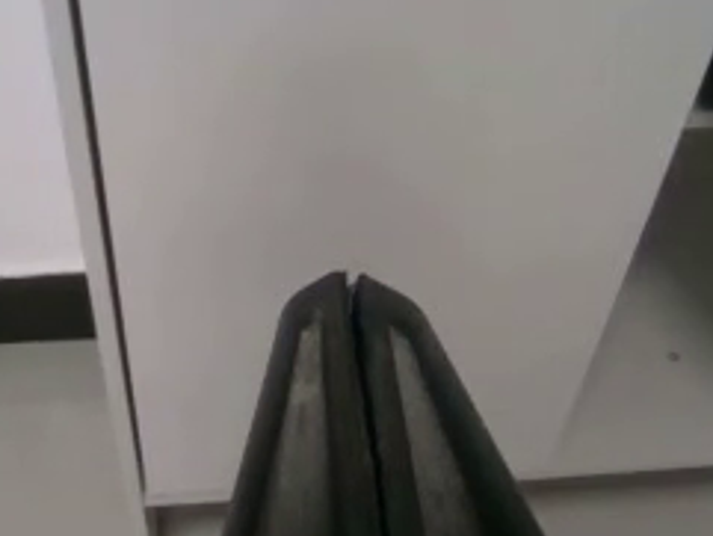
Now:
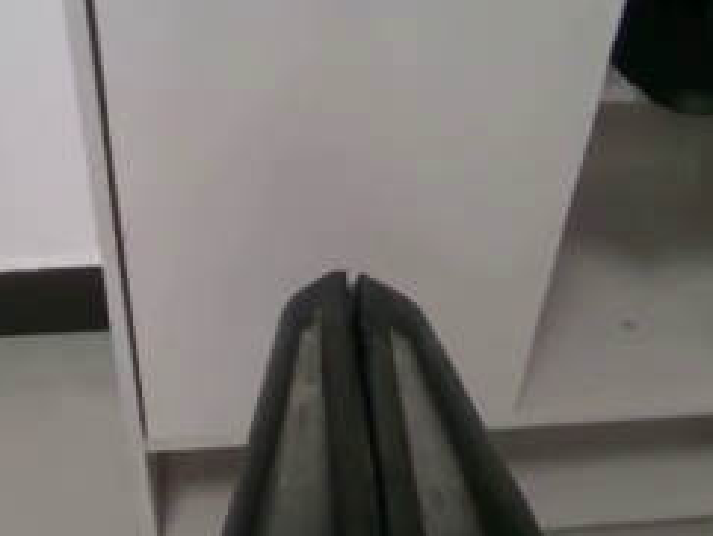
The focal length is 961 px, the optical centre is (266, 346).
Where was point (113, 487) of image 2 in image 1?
[106, 518]
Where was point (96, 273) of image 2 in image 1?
[81, 281]
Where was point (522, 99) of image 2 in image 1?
[587, 143]
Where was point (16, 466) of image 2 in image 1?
[1, 495]
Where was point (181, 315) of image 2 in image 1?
[181, 374]
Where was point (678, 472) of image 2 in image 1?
out of view
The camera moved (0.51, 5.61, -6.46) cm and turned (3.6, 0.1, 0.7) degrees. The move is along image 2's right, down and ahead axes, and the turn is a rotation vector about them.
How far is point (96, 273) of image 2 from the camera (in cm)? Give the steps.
In image 1: (81, 281)
Lens distortion: small
Corrected for the turn = (81, 281) rotated by (-3.6, -0.1, -0.7) degrees = (79, 344)
Shift in y = 344 − 273 = 71 px
Pixels from centre = 344 − 346 = -2 px
Depth = (focal length × move down − pixels from centre × move ahead) ÷ shift = (961 × 5.61 − (-2) × (-6.46)) ÷ 71 = (5391.21 − 12.92) ÷ 71 = 5378.29 ÷ 71 = 75.8 cm
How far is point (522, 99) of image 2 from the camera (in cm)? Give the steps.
In image 1: (587, 143)
Lens distortion: small
Corrected for the turn = (587, 143) rotated by (-3.6, -0.1, -0.7) degrees = (579, 202)
Shift in y = 202 − 99 = 103 px
Pixels from centre = 202 − 346 = -144 px
Depth = (focal length × move down − pixels from centre × move ahead) ÷ shift = (961 × 5.61 − (-144) × (-6.46)) ÷ 103 = (5391.21 − 930.24) ÷ 103 = 4460.97 ÷ 103 = 43.3 cm
